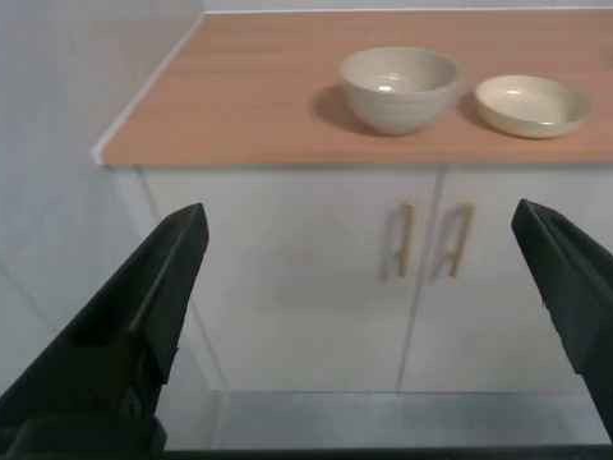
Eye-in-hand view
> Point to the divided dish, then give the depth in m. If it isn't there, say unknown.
unknown
